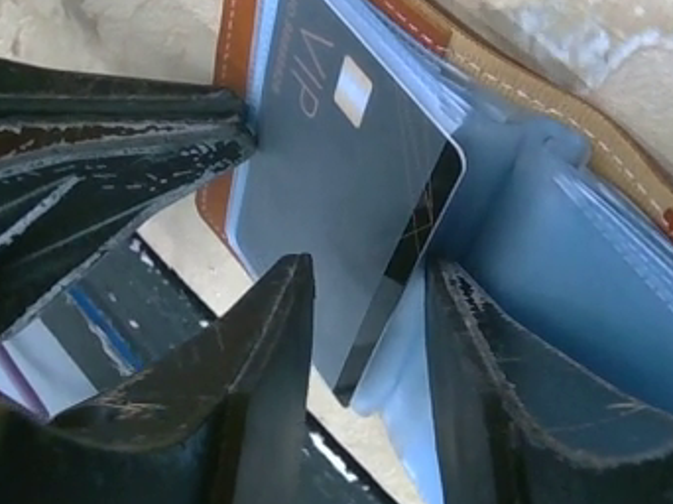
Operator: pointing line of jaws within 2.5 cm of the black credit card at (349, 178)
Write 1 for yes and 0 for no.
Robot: 1
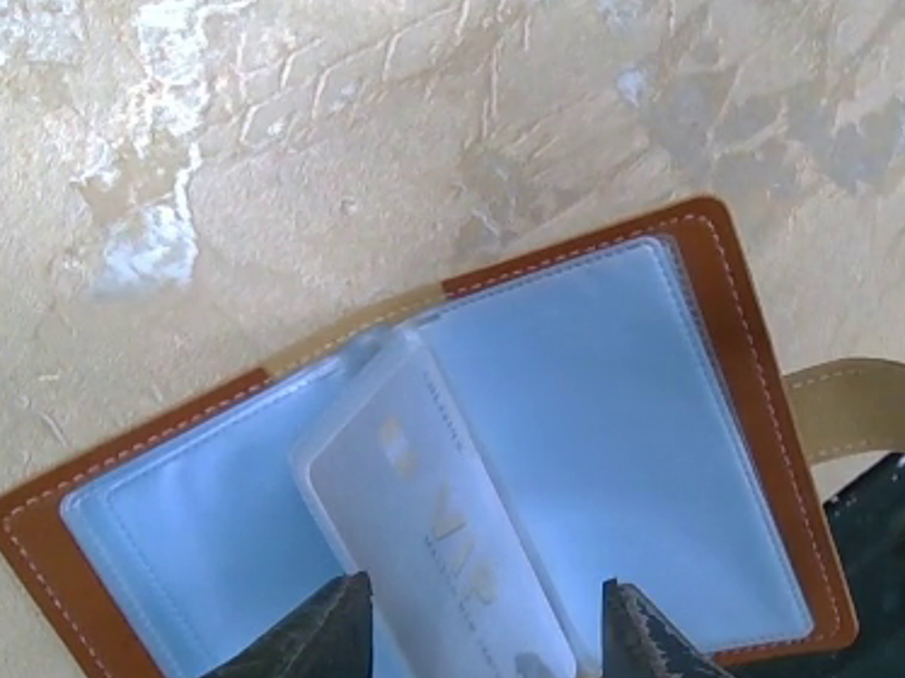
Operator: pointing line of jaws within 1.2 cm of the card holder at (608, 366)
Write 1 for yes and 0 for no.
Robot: 0
